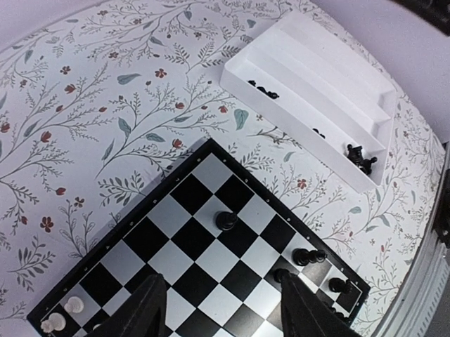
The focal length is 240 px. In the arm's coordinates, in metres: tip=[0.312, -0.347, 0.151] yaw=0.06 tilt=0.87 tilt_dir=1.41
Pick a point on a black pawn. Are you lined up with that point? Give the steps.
Black pawn: pixel (226, 219)
Going straight down, the gripper lands at: (190, 272)
Gap right in the image: about 0.032 m
Gap up in the image: about 0.051 m
Image right, in the arm's axes = (cos(yaw), sin(yaw)) = (cos(0.06), sin(0.06)) = (0.998, 0.060)
Image up, in the arm's axes = (-sin(yaw), cos(yaw)) = (-0.060, 0.998)
Move = gap right * image right + gap up * image up = 0.032 * (0.998, 0.060) + 0.051 * (-0.060, 0.998) = (0.029, 0.053) m
New position = tip + move = (0.312, -0.347) + (0.029, 0.053) = (0.341, -0.294) m
Length of the move = sqrt(0.029^2 + 0.053^2) = 0.060 m
Lined up (within 0.02 m)? 0.060 >= 0.02, so no
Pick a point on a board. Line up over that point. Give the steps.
Board: pixel (223, 294)
Going straight down, the gripper lands at: (190, 272)
Gap right in the image: about 0.033 m
Gap up in the image: about -0.023 m
Image right, in the arm's axes = (cos(yaw), sin(yaw)) = (cos(0.06), sin(0.06)) = (0.998, 0.060)
Image up, in the arm's axes = (-sin(yaw), cos(yaw)) = (-0.060, 0.998)
Move = gap right * image right + gap up * image up = 0.033 * (0.998, 0.060) + (-0.023) * (-0.060, 0.998) = (0.034, -0.021) m
New position = tip + move = (0.312, -0.347) + (0.034, -0.021) = (0.346, -0.368) m
Length of the move = sqrt(0.034^2 + (-0.021)^2) = 0.040 m
Lined up already (within 0.02 m)? 0.040 >= 0.02, so no
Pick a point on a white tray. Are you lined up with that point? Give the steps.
White tray: pixel (296, 59)
Going straight down, the gripper lands at: (190, 272)
Gap right in the image: about 0.163 m
Gap up in the image: about 0.322 m
Image right, in the arm's axes = (cos(yaw), sin(yaw)) = (cos(0.06), sin(0.06)) = (0.998, 0.060)
Image up, in the arm's axes = (-sin(yaw), cos(yaw)) = (-0.060, 0.998)
Move = gap right * image right + gap up * image up = 0.163 * (0.998, 0.060) + 0.322 * (-0.060, 0.998) = (0.143, 0.331) m
New position = tip + move = (0.312, -0.347) + (0.143, 0.331) = (0.455, -0.016) m
Length of the move = sqrt(0.143^2 + 0.331^2) = 0.361 m
Lined up (within 0.02 m)? 0.361 >= 0.02, so no
